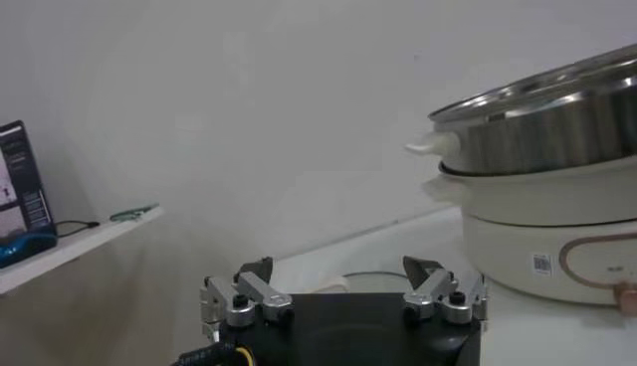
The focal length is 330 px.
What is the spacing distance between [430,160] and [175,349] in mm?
782

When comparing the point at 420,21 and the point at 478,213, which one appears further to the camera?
the point at 420,21

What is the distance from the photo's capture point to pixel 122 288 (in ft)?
2.659

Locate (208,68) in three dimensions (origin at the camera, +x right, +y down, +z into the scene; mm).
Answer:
(-242, -253, 698)

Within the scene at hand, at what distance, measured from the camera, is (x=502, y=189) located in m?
0.332

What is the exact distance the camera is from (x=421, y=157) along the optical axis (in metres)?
0.700

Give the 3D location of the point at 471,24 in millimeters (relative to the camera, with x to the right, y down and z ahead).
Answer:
(297, -320, 642)

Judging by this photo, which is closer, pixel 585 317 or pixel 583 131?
pixel 583 131

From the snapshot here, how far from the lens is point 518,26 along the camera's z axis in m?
0.636

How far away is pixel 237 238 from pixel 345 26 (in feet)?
1.707

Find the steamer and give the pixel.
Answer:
[547, 124]

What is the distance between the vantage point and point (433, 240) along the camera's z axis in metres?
0.597

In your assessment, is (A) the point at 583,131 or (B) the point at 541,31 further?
(B) the point at 541,31

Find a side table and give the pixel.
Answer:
(69, 244)

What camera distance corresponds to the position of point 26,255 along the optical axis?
467 mm

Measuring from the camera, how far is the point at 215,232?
767mm

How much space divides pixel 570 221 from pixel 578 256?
1.35 inches

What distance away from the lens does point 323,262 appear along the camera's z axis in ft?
2.133

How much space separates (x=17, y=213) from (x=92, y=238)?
14.25 inches
